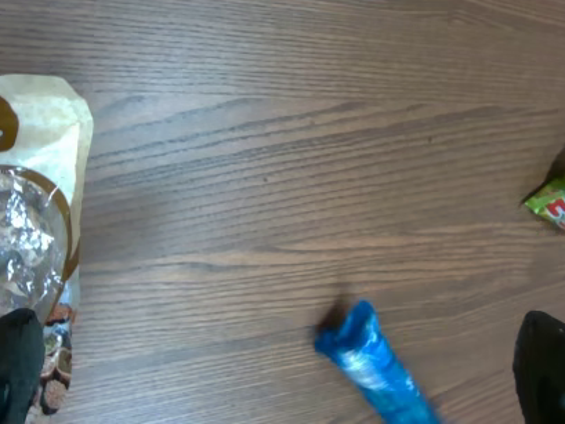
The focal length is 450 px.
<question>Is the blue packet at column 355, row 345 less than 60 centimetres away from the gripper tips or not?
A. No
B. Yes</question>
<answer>B</answer>
